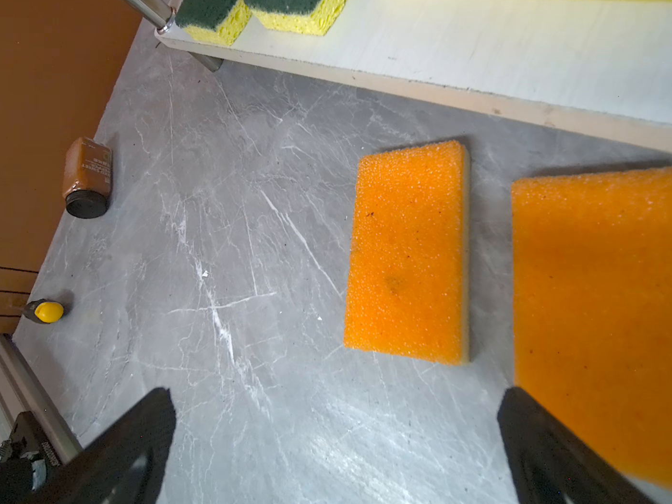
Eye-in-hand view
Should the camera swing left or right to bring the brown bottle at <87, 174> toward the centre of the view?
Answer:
Left.
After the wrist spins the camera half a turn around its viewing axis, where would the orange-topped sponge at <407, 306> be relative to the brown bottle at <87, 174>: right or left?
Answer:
Left.
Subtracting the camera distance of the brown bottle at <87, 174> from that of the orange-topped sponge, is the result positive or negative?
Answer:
Negative.
